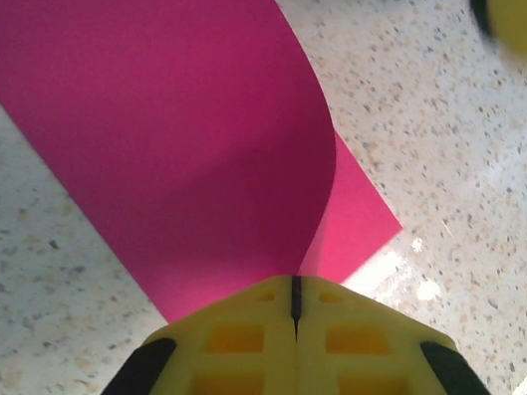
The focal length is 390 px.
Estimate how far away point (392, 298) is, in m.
0.162
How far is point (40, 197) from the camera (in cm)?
13.1
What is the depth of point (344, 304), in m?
0.074
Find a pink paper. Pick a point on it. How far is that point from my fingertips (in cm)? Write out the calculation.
Where the fingertips would meet: pixel (297, 298), depth ≈ 9.3 cm
Pink paper: pixel (135, 46), depth ≈ 14.3 cm
Forward = object depth − fingertip depth = 14.3 − 9.3 = 5.0 cm
Right of the fingertips ≈ -5.9 cm
Down from the fingertips ≈ -7.5 cm
Total distance = √(forward² + right² + down²) = √(5.0² + (-5.9)² + (-7.5)²) = 10.8 cm
